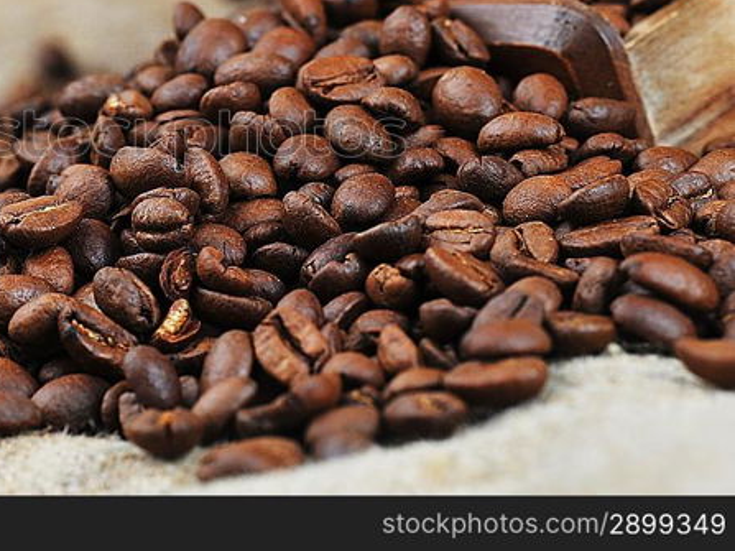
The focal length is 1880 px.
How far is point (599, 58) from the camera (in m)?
0.260
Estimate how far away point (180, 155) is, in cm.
24.5
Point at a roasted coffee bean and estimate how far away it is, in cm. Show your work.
Location: (249, 458)
Endpoints: (196, 471), (301, 449)
Apparent size = sqrt((301 - 196)^2 + (471 - 449)^2) = 107 px
Actual size ≈ 1.2 cm
Distance = focal length * actual size / apparent size = 1880 * 1.2 / 107 = 21.1 cm
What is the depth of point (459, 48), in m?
0.261
